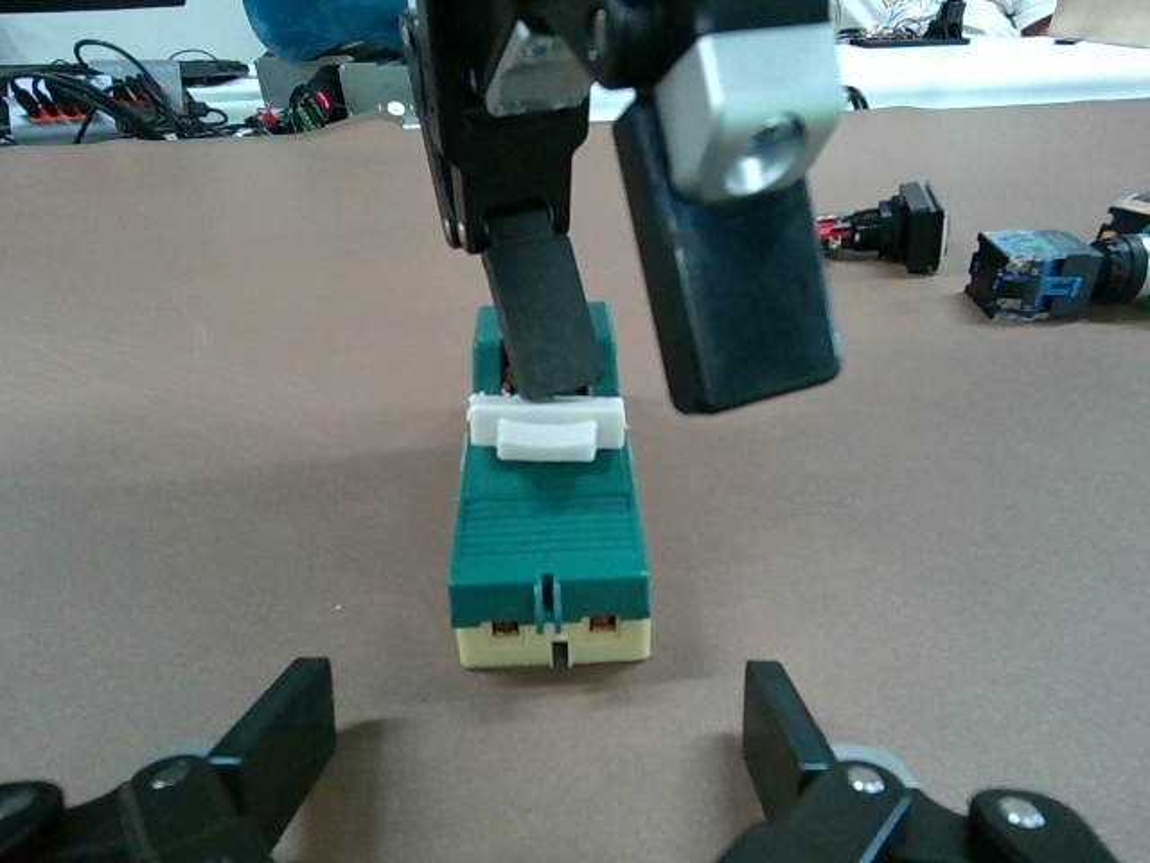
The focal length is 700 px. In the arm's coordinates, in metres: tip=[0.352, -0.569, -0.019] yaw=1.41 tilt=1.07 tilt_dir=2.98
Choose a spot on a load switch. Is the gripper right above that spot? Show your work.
Load switch: pixel (548, 522)
Spot straight below the gripper: (536, 702)
Offset right in the picture ≈ 0.004 m
Offset up in the picture ≈ 0.020 m
Picture right, in the arm's axes = (cos(yaw), sin(yaw)) = (cos(1.41), sin(1.41)) = (0.160, 0.987)
Picture up, in the arm's axes = (-sin(yaw), cos(yaw)) = (-0.987, 0.160)
Move = offset right * picture right + offset up * picture up = 0.004 * (0.160, 0.987) + 0.020 * (-0.987, 0.160) = (-0.019, 0.007) m
New position = tip + move = (0.352, -0.569) + (-0.019, 0.007) = (0.333, -0.562) m
Length of the move = sqrt((-0.019)^2 + 0.007^2) = 0.02025 m
Lined up (within 0.02 m)? 0.02025 >= 0.02, so no
